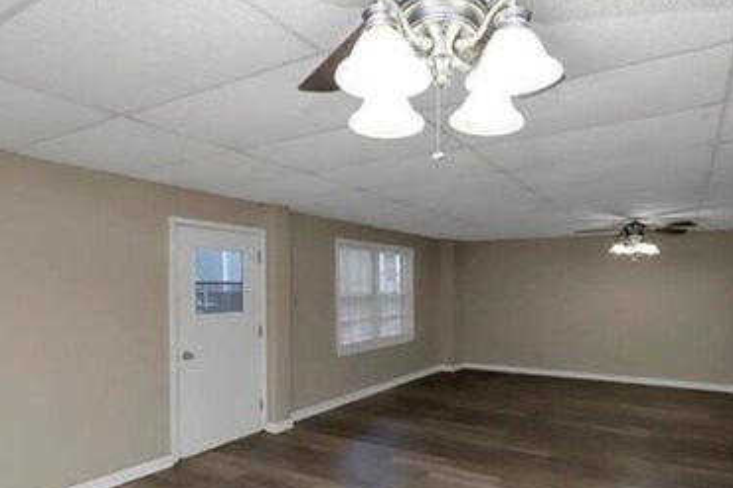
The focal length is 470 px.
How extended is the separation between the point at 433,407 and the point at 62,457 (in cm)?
353

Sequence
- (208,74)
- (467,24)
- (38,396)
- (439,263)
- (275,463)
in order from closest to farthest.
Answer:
(467,24) < (208,74) < (38,396) < (275,463) < (439,263)

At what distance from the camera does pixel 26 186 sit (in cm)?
330

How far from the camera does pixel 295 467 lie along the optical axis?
12.1 ft

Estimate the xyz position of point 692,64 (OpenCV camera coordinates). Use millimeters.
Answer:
(1184, -640, 1620)

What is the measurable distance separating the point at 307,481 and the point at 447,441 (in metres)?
1.42

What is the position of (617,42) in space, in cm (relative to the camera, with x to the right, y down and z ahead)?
(83, -65, 151)

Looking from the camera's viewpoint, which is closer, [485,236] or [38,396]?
[38,396]

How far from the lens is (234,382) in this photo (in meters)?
4.41

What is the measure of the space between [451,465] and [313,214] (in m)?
3.04

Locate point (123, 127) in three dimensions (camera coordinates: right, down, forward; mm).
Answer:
(-1174, -557, 2602)

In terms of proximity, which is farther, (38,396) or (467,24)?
(38,396)

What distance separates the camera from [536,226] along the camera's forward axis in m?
5.82

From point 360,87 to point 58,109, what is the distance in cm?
196

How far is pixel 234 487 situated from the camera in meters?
3.38

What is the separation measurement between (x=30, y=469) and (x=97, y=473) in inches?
16.3

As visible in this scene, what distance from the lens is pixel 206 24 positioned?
1.59 m

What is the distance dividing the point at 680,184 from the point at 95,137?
3.90 metres

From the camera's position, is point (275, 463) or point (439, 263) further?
point (439, 263)

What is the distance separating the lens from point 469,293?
7.98 m

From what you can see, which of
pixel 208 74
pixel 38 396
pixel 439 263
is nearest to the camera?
pixel 208 74

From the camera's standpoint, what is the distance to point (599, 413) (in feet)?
15.9

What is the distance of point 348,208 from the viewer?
4874 millimetres
